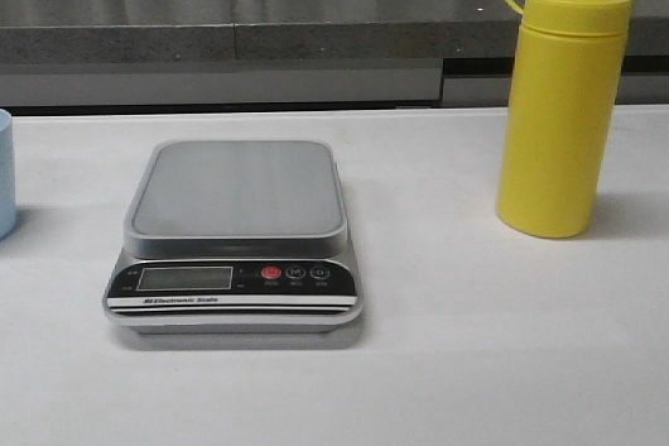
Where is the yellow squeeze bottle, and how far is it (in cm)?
(566, 71), 38.9 cm
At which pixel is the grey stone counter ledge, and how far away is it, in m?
(340, 4), 1.291 m
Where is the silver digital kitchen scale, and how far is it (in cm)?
(237, 245), 38.9 cm
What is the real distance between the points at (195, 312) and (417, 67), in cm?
41.8
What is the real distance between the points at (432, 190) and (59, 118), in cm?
38.8
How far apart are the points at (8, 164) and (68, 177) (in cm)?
10.8
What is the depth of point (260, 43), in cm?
63.3
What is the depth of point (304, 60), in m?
0.652
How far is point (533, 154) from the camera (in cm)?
42.0
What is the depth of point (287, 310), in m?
0.338
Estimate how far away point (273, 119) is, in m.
0.649
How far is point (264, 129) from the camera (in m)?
0.626
